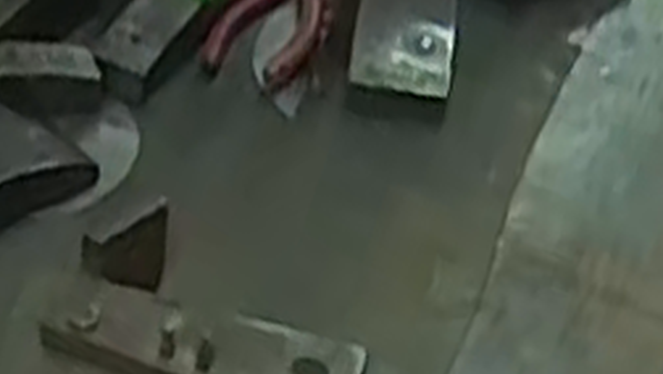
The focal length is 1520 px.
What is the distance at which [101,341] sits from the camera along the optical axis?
1.859 feet

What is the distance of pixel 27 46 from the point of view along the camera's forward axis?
72.9cm

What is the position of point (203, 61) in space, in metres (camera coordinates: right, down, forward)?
(-0.065, -0.063, 0.770)

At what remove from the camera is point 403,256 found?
672mm

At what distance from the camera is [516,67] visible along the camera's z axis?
0.80 metres

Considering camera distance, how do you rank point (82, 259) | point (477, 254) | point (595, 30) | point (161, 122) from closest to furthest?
point (82, 259) → point (477, 254) → point (161, 122) → point (595, 30)

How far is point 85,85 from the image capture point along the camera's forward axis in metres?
0.74

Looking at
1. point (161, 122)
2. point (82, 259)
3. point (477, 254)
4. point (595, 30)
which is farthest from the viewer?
point (595, 30)

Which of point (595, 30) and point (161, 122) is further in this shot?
point (595, 30)

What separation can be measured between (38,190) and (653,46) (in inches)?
14.77

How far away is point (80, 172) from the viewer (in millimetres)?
691

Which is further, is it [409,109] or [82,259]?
[409,109]

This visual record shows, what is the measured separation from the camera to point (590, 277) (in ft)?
2.33

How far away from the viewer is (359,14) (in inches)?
30.06

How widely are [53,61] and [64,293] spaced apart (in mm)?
179

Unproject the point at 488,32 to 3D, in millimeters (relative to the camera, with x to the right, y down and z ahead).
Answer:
(82, -81, 806)

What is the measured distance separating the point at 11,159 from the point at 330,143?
0.539ft

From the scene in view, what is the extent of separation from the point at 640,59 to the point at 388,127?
0.562 ft

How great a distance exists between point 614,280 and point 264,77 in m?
0.20

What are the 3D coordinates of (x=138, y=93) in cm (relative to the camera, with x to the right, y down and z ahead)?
(-9.5, -4.6, 74.9)

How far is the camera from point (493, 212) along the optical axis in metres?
0.70

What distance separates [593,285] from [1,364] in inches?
11.06
